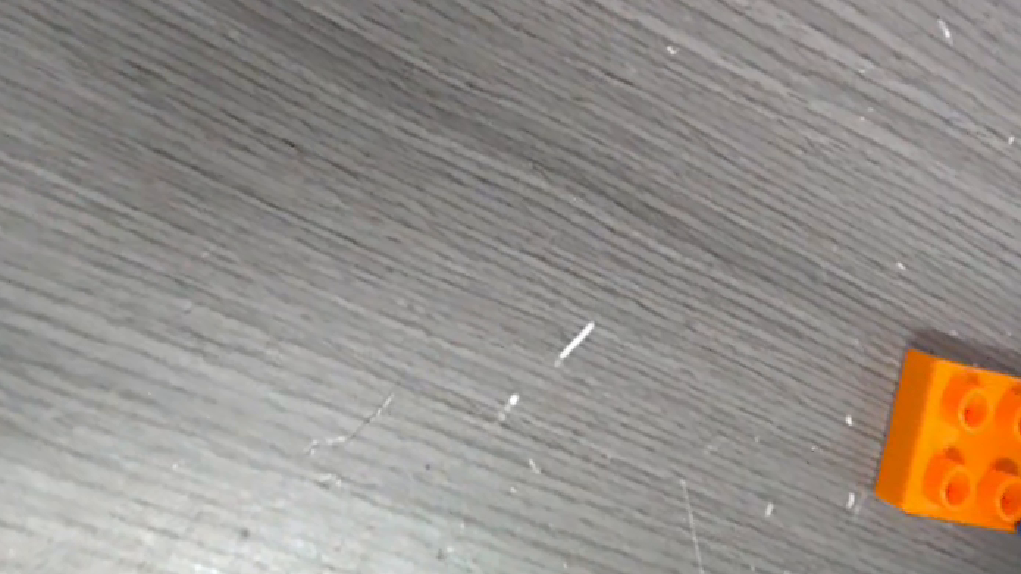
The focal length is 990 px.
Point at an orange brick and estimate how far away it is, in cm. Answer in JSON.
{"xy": [962, 420], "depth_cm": 20.8}
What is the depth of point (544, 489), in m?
0.192
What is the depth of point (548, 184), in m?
0.189
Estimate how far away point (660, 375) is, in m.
0.199
